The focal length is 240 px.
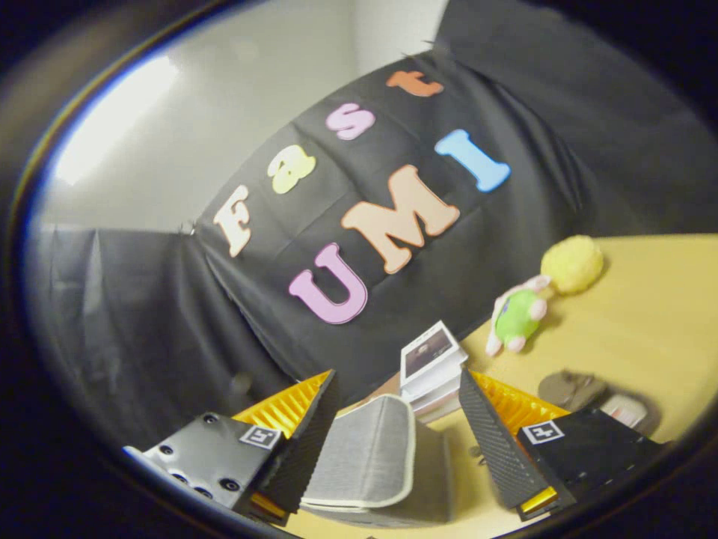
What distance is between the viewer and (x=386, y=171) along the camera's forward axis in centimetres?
91.5

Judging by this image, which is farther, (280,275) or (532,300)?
(280,275)

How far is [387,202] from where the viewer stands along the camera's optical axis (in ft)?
3.020

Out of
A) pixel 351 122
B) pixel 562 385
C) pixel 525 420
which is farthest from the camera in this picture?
pixel 351 122

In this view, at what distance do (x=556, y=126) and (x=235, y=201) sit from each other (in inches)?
63.10

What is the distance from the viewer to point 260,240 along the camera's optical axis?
3.642 feet

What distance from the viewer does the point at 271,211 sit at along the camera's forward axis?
108.5cm

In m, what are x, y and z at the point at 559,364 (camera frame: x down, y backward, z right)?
(0.196, -0.296, 0.350)

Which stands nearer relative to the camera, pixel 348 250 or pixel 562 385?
pixel 562 385

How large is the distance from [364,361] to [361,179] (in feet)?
2.851

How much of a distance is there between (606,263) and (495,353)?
1.343ft

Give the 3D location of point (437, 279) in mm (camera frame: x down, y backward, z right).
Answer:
(42, -878, 289)

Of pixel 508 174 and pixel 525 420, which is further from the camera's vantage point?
pixel 508 174

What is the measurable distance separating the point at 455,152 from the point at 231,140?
1299 millimetres

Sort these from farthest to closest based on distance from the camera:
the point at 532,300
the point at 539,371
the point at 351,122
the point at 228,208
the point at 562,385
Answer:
the point at 228,208
the point at 351,122
the point at 532,300
the point at 539,371
the point at 562,385

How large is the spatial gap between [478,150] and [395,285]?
71.8 cm

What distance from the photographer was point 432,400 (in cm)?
43.8

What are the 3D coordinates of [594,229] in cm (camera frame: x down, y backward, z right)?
(-21.4, -65.4, 96.4)

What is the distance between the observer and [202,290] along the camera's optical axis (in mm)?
1104

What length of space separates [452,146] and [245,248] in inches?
42.62

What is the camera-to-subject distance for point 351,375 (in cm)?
100.2

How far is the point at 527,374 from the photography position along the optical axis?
346 millimetres

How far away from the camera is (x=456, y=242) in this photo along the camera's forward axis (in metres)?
0.850
